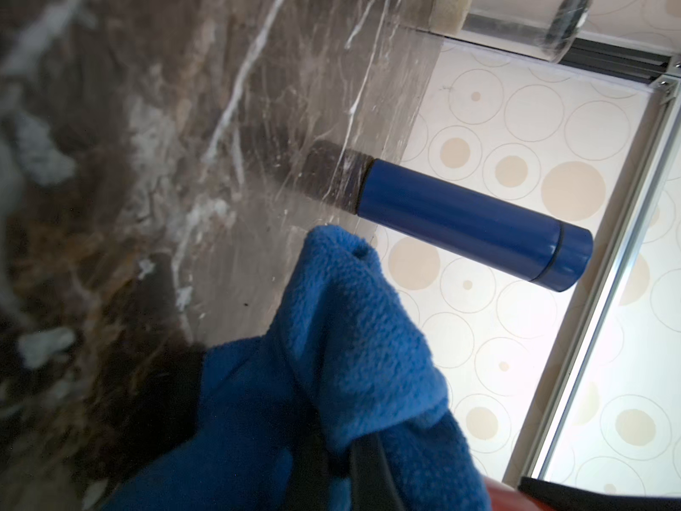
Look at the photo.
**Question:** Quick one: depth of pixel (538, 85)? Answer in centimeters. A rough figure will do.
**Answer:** 55

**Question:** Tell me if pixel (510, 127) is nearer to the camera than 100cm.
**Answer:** Yes.

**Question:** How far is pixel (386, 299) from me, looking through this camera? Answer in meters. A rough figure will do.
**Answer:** 0.08

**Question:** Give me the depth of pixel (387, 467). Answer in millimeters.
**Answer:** 69

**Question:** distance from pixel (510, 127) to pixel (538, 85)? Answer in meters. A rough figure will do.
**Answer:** 0.09

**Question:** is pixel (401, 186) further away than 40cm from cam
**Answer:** No.

